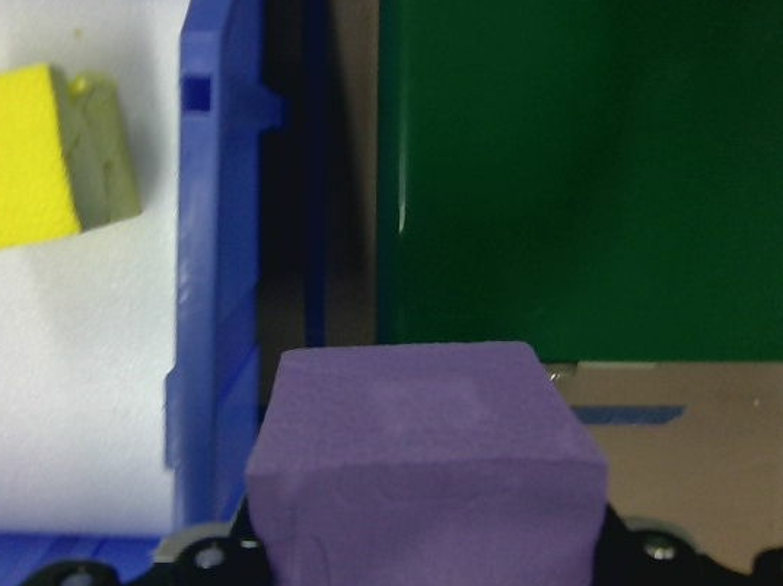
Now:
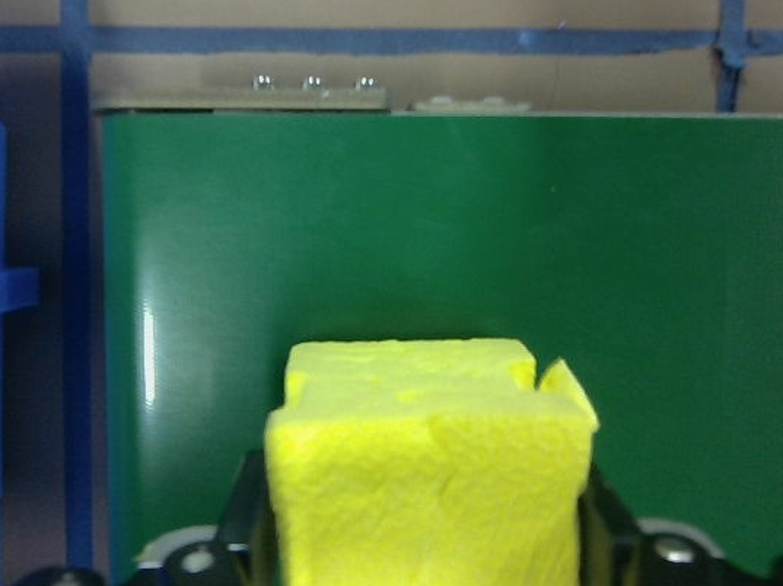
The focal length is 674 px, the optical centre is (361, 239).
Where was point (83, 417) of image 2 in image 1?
[322, 214]
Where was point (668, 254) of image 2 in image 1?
out of view
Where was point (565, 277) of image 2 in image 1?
[724, 79]
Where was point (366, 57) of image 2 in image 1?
out of view
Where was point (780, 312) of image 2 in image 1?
out of view
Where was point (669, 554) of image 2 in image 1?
on the gripper
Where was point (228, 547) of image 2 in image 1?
on the gripper
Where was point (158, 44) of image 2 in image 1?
out of view
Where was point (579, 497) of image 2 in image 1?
on the gripper
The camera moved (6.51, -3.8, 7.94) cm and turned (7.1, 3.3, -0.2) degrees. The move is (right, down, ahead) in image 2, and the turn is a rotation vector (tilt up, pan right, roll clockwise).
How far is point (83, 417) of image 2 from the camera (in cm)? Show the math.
In image 1: (322, 214)
Lens distortion: small
Corrected for the turn = (322, 214) rotated by (-7.1, -3.3, 0.2) degrees = (283, 298)
Disparity in x = 283 - 83 = 200 px
Pixels from centre = 283 - 361 = -78 px
Depth = (focal length * move right - pixels from centre * move ahead) / disparity = (674 * 6.51 - (-78) * 7.94) / 200 = (4387.74 - (-619.32)) / 200 = 5007.06 / 200 = 25.0 cm
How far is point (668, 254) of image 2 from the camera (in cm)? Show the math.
In image 1: out of view, so can't triangulate
Depth ~ 18.7 cm
